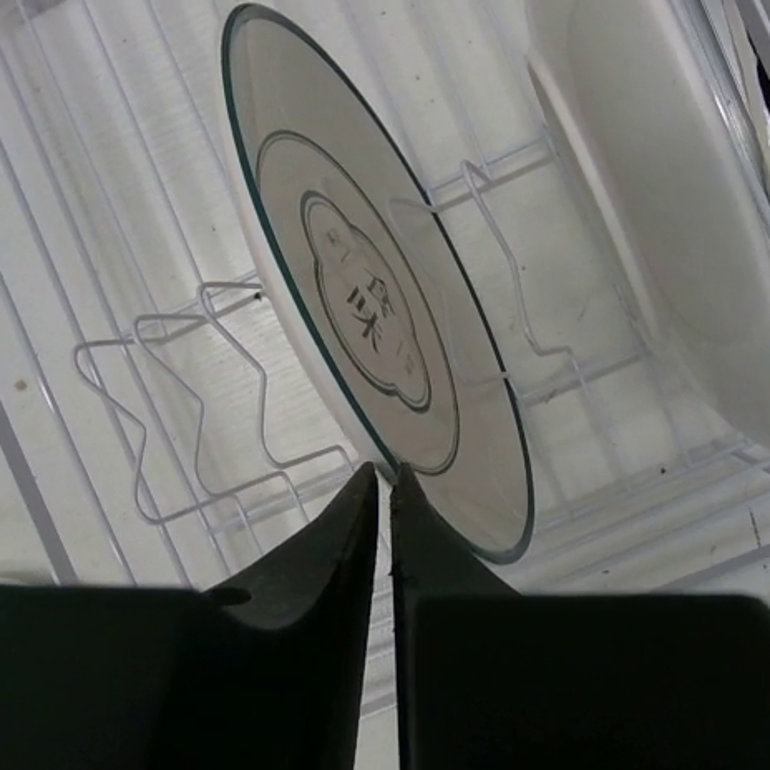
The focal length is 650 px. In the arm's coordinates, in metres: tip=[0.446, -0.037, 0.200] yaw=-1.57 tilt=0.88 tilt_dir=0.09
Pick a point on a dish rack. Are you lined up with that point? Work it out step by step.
Dish rack: at (181, 447)
Where the gripper would land if lowered straight down: (439, 435)
Gap right in the picture ≈ -0.139 m
Gap up in the picture ≈ -0.009 m
Picture right, in the arm's axes = (cos(yaw), sin(yaw)) = (cos(-1.57), sin(-1.57)) = (0.001, -1.000)
Picture up, in the arm's axes = (-sin(yaw), cos(yaw)) = (1.000, 0.001)
Move = gap right · picture right + gap up · picture up = -0.139 · (0.001, -1.000) + (-0.009) · (1.000, 0.001) = (-0.009, 0.139) m
Target = tip + move = (0.446, -0.037) + (-0.009, 0.139) = (0.437, 0.102) m
Length of the move = √((-0.009)² + 0.139²) = 0.139 m
Lined up (within 0.02 m)? 0.139 ≥ 0.02, so no
